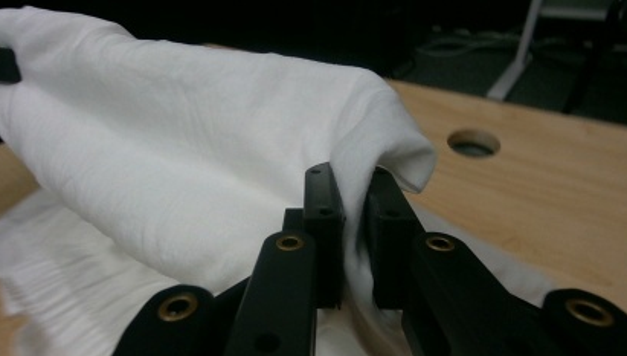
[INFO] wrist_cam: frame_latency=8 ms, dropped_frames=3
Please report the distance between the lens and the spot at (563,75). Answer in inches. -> 59.4 in
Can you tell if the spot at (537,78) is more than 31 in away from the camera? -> yes
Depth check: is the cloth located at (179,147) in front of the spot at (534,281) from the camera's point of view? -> yes
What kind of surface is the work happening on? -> It's a light wooden tabletop.
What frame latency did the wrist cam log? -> 8 ms
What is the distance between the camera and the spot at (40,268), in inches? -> 11.1 in
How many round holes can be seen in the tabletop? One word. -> One
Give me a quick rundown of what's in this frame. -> A black two-finger gripper is pinching a piece of white fabric and holding part of it up off a wooden table. Another dark object touches the fabric at the far left edge. The background is dark, with a light-coloured metal leg and some cables on the floor.
